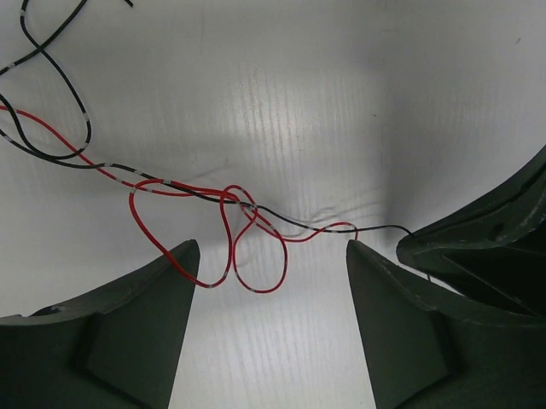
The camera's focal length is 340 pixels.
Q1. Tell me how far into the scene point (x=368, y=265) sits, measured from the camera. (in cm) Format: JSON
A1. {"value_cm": 12}

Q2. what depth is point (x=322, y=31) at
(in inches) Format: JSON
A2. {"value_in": 7}

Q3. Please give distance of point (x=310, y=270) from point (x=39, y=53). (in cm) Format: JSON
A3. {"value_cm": 17}

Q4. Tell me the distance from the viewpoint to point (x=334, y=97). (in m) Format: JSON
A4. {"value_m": 0.18}

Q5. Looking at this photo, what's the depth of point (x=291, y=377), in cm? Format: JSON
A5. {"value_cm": 22}

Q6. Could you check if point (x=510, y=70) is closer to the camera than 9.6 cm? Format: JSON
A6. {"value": false}

